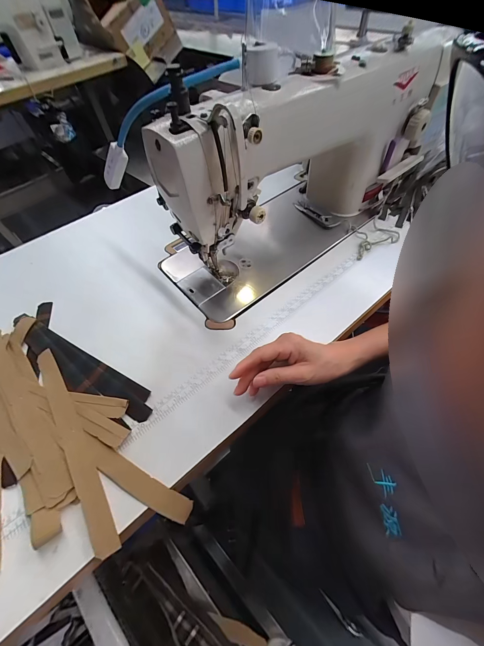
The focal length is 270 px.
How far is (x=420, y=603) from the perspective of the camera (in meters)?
0.14

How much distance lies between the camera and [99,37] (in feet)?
4.01

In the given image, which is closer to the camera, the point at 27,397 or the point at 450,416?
the point at 450,416

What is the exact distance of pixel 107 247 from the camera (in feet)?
1.65

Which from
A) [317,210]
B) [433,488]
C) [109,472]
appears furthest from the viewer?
[317,210]

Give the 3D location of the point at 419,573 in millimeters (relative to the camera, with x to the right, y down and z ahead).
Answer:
(94, 133, 144)

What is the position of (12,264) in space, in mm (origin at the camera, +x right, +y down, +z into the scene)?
(-413, -104, 486)

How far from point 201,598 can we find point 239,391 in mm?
365

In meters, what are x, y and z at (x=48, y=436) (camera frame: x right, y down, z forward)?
(-0.222, 0.130, 0.311)

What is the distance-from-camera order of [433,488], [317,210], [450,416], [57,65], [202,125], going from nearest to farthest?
[433,488]
[450,416]
[202,125]
[317,210]
[57,65]

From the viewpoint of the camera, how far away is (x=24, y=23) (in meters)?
1.07

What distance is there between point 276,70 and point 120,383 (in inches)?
17.28

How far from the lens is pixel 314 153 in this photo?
379mm

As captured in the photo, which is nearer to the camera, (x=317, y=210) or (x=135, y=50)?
(x=317, y=210)

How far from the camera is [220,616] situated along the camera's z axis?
40.2cm

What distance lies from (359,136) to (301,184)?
0.19 m

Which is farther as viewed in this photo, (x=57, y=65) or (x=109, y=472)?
(x=57, y=65)

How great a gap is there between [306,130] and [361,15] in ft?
4.08

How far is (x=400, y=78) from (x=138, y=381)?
561 millimetres

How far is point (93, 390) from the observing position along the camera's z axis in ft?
1.12

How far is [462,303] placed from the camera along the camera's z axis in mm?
197

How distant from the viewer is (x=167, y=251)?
1.638 ft

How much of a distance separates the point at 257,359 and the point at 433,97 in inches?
20.87
